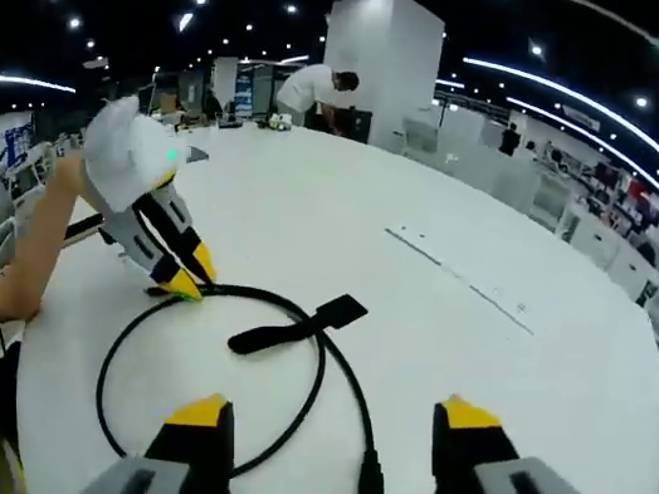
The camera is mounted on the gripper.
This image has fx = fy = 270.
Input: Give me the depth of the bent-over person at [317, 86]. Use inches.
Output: That's 77.1 in.
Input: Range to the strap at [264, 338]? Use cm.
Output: Roughly 21.1 cm from the viewpoint.
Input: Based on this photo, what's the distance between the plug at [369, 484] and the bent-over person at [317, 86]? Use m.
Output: That's roughly 2.398 m.
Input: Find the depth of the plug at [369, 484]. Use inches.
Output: 4.6 in.
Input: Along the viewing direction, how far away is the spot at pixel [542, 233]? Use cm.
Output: About 61.7 cm.
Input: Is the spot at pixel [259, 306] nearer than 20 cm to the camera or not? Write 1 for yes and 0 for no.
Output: 0
